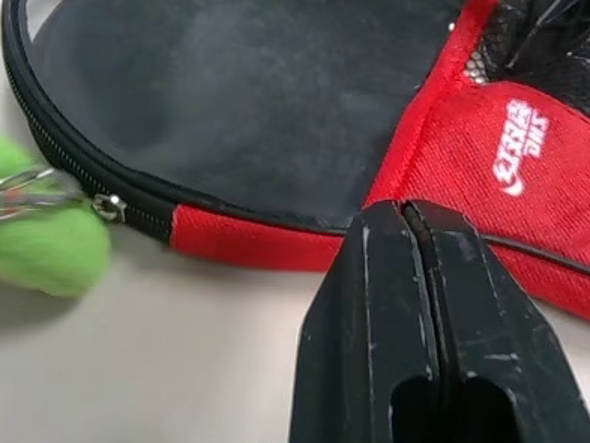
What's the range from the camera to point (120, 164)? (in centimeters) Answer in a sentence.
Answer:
Measured from the camera, point (120, 164) is 18.1 cm away.
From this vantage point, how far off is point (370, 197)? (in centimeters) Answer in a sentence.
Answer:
The distance from the camera to point (370, 197) is 18.6 cm.
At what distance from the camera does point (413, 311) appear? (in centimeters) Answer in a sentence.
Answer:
The camera sees point (413, 311) at a depth of 6.6 cm.
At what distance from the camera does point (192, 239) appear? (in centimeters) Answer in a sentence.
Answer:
In camera coordinates, point (192, 239) has a depth of 18.2 cm.
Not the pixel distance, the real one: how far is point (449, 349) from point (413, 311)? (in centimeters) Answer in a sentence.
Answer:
From point (449, 349) to point (413, 311) it is 0.6 cm.
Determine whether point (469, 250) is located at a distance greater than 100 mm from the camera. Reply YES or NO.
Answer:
NO
